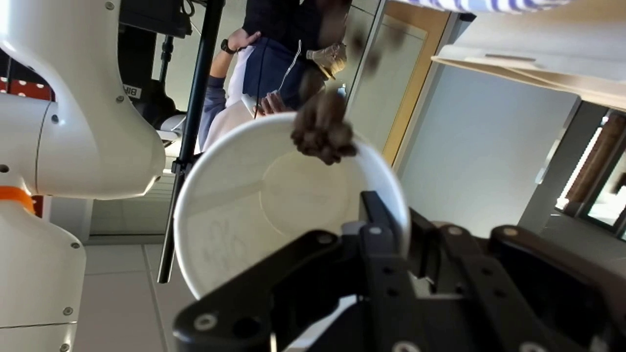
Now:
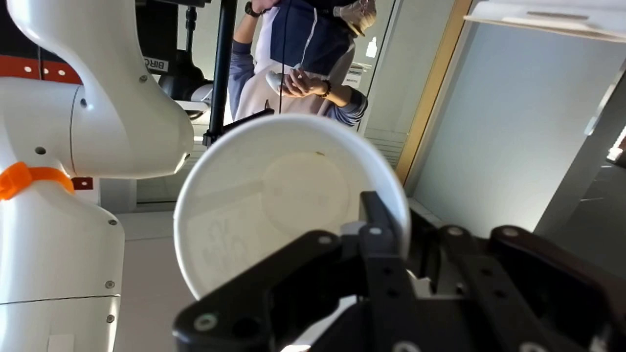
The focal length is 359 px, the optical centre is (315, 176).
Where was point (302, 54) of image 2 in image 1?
[278, 88]
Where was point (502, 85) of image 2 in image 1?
[461, 134]
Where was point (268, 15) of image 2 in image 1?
[244, 53]
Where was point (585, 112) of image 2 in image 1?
[535, 162]
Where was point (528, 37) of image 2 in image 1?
[483, 92]
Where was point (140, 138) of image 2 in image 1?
[110, 157]
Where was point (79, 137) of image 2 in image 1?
[45, 153]
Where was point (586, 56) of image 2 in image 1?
[534, 113]
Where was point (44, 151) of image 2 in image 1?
[7, 169]
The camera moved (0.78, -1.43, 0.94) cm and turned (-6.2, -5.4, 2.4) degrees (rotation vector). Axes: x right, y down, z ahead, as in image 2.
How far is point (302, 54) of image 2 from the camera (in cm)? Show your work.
In image 1: (278, 88)
Lens distortion: small
With the camera's turn undone = (278, 88) rotated by (6.2, 5.4, -2.4) degrees = (307, 47)
Disparity in y = 47 − 54 = -7 px, too small to triangulate
Estimated depth ≈ 125.0 cm
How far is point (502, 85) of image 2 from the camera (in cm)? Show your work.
In image 1: (461, 134)
Lens distortion: small
With the camera's turn undone = (461, 134) rotated by (6.2, 5.4, -2.4) degrees = (503, 84)
Disparity in x = 503 − 502 = 1 px, too small to triangulate
Estimated depth ≈ 311.2 cm
